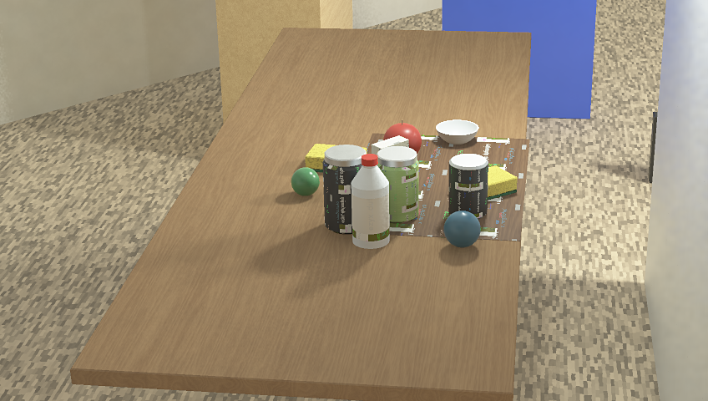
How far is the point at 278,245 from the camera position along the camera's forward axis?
2.457 meters

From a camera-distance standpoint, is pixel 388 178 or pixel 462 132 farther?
pixel 462 132

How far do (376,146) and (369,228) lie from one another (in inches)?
10.69

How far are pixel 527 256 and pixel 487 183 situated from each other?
1580mm

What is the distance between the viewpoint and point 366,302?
2249 mm

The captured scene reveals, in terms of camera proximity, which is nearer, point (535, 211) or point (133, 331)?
point (133, 331)

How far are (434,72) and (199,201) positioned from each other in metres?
0.915

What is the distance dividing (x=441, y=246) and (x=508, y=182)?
0.266m

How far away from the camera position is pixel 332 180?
2.449m

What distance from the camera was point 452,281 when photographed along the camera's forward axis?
231.4 cm

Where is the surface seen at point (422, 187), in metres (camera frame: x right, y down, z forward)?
(0.138, -0.026, 2.682)

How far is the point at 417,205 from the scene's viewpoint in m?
2.539

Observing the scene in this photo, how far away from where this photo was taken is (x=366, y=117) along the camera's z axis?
10.016 ft

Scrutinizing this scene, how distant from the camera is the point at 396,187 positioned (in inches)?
98.16

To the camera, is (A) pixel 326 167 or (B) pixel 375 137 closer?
(A) pixel 326 167

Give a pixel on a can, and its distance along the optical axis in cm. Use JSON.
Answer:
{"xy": [468, 185], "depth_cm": 250.1}

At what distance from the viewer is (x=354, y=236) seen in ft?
8.016

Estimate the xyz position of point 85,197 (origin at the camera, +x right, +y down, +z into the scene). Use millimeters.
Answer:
(-911, -10, 4538)
